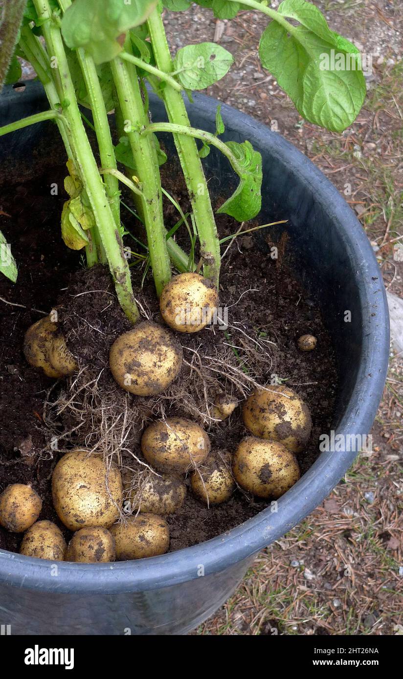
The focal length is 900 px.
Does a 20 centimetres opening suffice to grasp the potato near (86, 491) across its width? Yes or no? Yes
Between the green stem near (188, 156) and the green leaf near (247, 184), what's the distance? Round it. ~6 centimetres
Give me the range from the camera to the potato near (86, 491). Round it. ~81 centimetres
